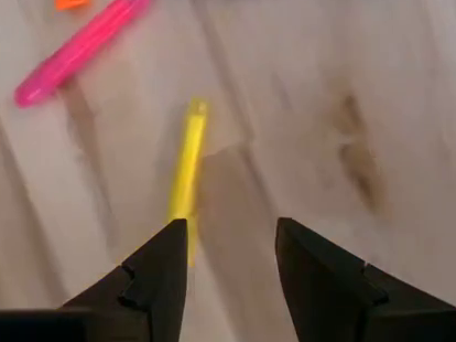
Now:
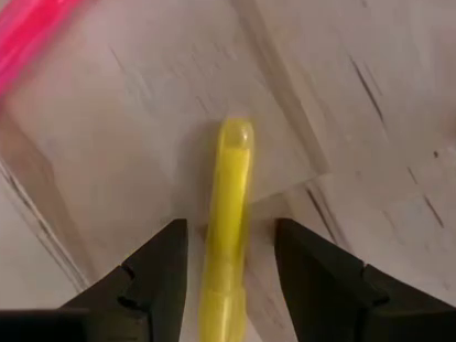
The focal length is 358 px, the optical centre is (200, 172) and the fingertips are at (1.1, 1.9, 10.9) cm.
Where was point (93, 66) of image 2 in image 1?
[126, 62]
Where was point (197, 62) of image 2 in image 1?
[182, 66]
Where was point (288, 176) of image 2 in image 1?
[230, 139]
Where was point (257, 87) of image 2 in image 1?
[213, 83]
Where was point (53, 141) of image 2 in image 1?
[99, 107]
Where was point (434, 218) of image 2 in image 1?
[324, 181]
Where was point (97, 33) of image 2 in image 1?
[131, 43]
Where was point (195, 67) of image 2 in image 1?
[180, 69]
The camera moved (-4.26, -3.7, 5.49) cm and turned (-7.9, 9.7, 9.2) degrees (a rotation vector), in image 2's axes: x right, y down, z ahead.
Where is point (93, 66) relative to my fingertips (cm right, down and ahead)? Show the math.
In image 1: (126, 62)
Lens distortion: small
With the camera's turn undone = (126, 62) rotated by (7.9, -9.7, -9.2) degrees = (31, 17)
Parallax in x = 31 − 93 = -62 px
Pixels from centre = 31 − 200 = -169 px
Depth = (focal length × move right − pixels from centre × move ahead) ÷ parallax = (358 × (-4.26) − (-169) × 5.49) ÷ (-62) = (-1525.08 − (-927.81)) ÷ (-62) = -597.27 ÷ (-62) = 9.6 cm
Right of the camera = (x − centre x) × depth ÷ focal length = (93 − 200) × 9.6 ÷ 358 = -2.9 cm
Down from the camera = (y − centre y) × depth ÷ focal length = (66 − 172) × 9.6 ÷ 358 = -2.8 cm
Offset = (right, down, depth) − fingertips = (-2.9, -2.8, 9.6) − (1.1, 1.9, 10.9) = (-4.0, -4.7, -1.3) cm
Is that point where the fingertips would close? no
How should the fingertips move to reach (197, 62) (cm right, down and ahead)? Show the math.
In image 1: (182, 66)
Lens distortion: small
With the camera's turn undone = (182, 66) rotated by (7.9, -9.7, -9.2) degrees = (95, 16)
Parallax in x = 95 − 197 = -102 px
Pixels from centre = 95 − 200 = -105 px
Depth = (focal length × move right − pixels from centre × move ahead) ÷ parallax = (358 × (-4.26) − (-105) × 5.49) ÷ (-102) = (-1525.08 − (-576.45)) ÷ (-102) = -948.63 ÷ (-102) = 9.3 cm
Right of the camera = (x − centre x) × depth ÷ focal length = (197 − 200) × 9.3 ÷ 358 = -0.1 cm
Down from the camera = (y − centre y) × depth ÷ focal length = (62 − 172) × 9.3 ÷ 358 = -2.9 cm
Offset = (right, down, depth) − fingertips = (-0.1, -2.9, 9.3) − (1.1, 1.9, 10.9) = (-1.2, -4.8, -1.6) cm
Is that point where the fingertips would close? no
